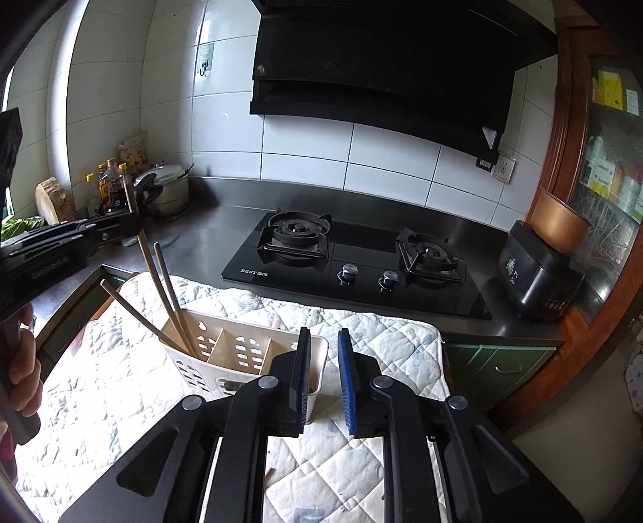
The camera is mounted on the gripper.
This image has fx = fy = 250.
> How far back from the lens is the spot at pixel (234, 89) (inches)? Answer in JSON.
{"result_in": 27.8}
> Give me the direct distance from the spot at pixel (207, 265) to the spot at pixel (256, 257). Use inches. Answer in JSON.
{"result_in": 5.6}
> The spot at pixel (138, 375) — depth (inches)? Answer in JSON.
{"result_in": 12.4}
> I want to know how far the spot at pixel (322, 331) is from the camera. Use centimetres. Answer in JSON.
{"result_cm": 46.4}
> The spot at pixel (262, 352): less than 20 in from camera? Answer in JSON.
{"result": true}
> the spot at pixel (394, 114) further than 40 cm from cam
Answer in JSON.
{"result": true}
